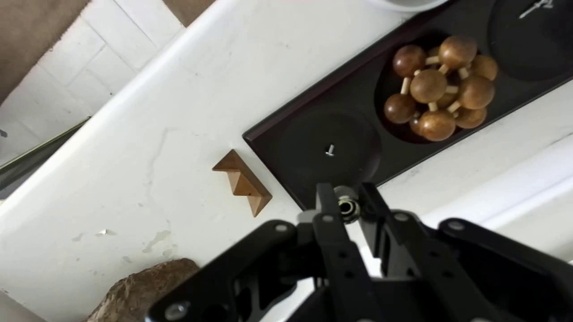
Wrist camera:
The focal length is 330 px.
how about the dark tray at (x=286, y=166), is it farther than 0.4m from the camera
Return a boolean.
false
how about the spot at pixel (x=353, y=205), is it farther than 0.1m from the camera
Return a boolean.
true
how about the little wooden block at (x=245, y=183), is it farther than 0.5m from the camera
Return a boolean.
false
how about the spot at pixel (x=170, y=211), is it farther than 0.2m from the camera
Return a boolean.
true
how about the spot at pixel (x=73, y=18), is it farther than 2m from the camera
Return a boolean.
false
